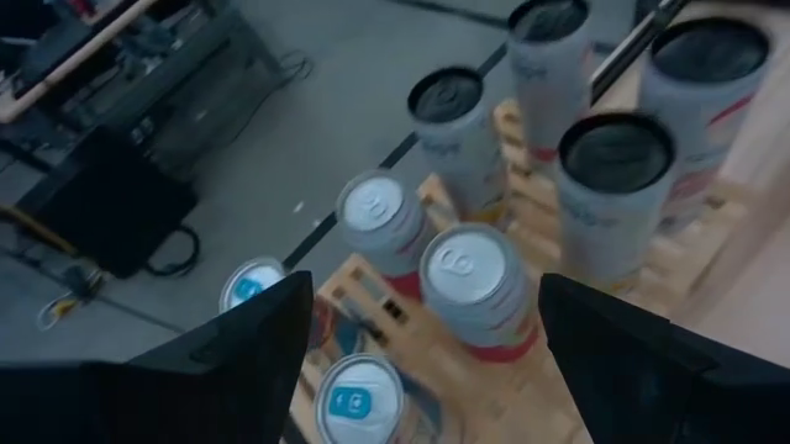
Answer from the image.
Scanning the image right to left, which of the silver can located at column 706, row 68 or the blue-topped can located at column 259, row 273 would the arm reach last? The blue-topped can
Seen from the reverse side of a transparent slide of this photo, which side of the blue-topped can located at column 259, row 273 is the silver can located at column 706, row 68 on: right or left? Left
